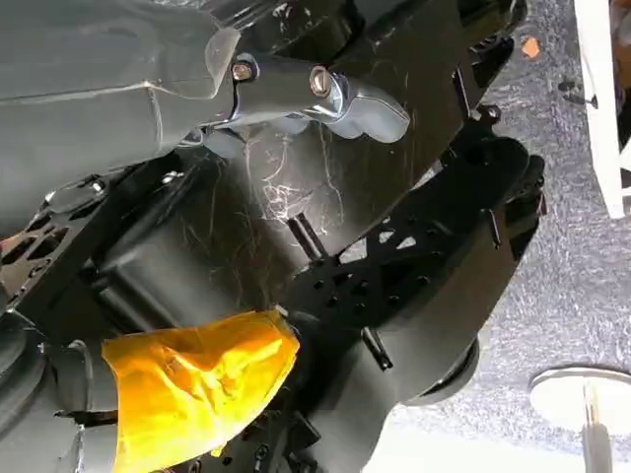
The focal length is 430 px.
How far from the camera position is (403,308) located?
0.306 meters

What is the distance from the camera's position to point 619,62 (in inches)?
22.09

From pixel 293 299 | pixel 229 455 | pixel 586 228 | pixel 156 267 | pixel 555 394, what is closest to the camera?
pixel 156 267

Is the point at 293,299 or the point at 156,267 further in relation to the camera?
the point at 293,299

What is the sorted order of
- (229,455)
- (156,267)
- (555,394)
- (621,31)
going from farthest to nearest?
(555,394) → (621,31) → (229,455) → (156,267)

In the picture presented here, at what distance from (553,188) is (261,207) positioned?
68.7cm

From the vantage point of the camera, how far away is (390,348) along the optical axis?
30.7 cm

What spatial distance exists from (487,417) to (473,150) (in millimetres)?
1145

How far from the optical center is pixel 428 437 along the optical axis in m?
1.481

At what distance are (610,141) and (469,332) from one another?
0.388 m

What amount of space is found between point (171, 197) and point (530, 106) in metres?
0.646

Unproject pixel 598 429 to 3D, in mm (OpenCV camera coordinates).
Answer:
(688, 469, 1043)

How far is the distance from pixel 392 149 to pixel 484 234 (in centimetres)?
13.7

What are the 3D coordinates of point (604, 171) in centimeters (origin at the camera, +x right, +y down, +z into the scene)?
(41.0, -9.2, 61.6)

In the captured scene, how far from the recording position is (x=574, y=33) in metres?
0.584

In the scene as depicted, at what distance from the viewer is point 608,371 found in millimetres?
988

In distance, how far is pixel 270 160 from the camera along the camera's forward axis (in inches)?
8.20

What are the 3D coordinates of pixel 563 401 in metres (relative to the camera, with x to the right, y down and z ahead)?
(0.613, 0.409, 1.061)

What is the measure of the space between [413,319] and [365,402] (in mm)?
69

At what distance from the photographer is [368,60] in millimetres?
217

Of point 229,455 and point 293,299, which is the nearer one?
point 229,455

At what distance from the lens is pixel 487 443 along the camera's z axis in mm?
1388

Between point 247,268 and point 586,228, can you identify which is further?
point 586,228
